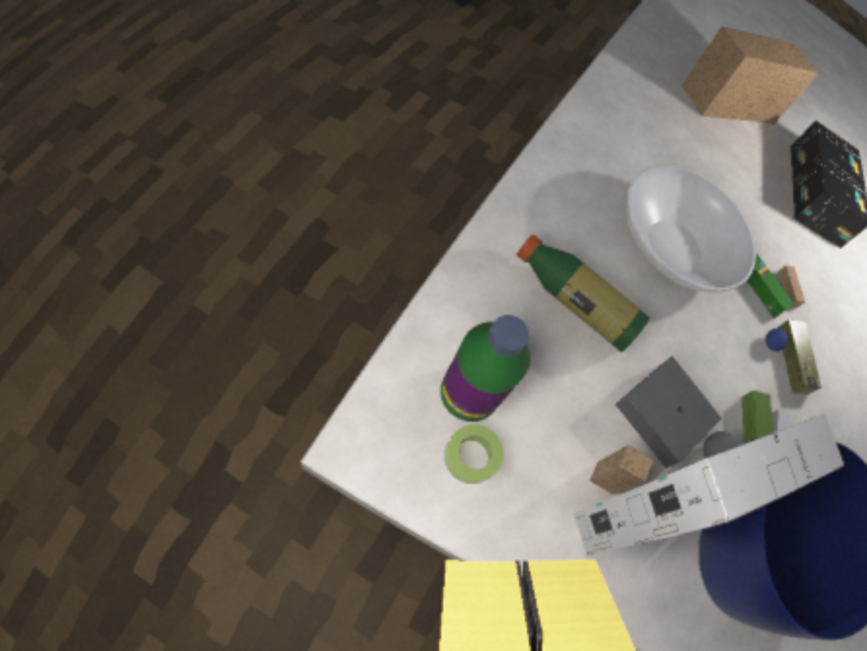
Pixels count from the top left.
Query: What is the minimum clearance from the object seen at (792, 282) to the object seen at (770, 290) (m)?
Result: 0.016
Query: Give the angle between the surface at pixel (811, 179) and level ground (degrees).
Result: 89
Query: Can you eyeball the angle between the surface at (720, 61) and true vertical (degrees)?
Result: 0
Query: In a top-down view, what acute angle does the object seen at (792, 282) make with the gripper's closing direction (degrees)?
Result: 87
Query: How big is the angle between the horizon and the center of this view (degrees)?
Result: 62
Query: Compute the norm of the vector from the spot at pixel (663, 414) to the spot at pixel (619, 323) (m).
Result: 0.106
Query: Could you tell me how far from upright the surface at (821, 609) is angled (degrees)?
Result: 10
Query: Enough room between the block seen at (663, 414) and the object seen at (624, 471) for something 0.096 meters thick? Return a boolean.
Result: false
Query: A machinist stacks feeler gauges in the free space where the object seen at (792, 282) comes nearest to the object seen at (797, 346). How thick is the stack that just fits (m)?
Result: 0.035
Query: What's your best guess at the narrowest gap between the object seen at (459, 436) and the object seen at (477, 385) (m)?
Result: 0.008
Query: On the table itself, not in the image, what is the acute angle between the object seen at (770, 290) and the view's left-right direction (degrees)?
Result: 58
